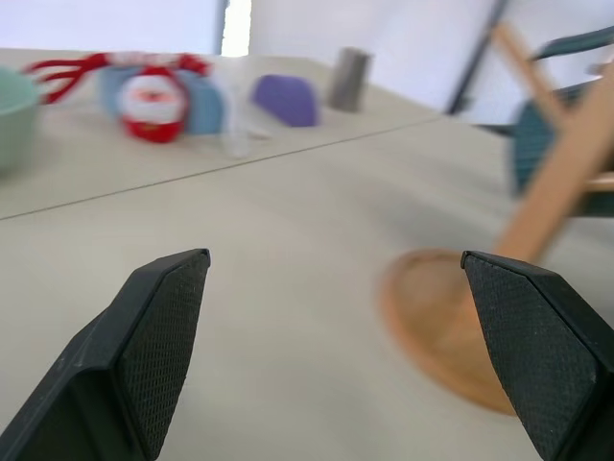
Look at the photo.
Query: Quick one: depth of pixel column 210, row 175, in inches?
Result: Looks like 12.8 in.
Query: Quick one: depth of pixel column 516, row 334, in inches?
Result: Looks like 3.1 in.
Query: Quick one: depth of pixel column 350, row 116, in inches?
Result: Looks like 22.5 in.
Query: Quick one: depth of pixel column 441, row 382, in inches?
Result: Looks like 7.8 in.
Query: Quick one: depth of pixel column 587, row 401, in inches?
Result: Looks like 2.3 in.
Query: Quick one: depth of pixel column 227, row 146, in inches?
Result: Looks like 15.0 in.
